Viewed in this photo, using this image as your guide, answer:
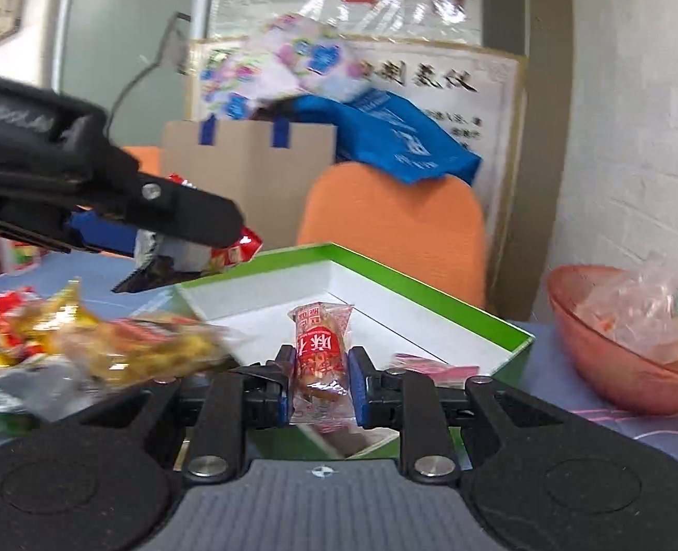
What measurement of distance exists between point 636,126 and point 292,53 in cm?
77.3

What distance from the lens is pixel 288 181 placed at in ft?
2.641

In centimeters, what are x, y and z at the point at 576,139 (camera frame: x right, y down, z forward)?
(59.0, -33.0, 78.4)

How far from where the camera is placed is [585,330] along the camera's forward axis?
0.858 feet

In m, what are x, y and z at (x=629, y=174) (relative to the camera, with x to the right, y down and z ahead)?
(0.532, -0.177, 0.540)

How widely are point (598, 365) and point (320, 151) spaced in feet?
2.205

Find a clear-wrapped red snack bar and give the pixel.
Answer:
(320, 358)

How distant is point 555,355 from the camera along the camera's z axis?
37.1cm

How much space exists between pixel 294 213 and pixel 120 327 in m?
0.625

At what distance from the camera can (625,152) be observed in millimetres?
555

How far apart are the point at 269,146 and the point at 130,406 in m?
0.784

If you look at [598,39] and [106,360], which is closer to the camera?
[106,360]

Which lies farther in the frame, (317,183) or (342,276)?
(317,183)

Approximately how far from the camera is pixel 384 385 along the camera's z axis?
9.9 cm

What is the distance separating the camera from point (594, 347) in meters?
0.259

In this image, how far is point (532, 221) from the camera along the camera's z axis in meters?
0.951

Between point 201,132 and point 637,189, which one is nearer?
point 637,189

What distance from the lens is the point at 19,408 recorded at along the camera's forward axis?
0.520ft
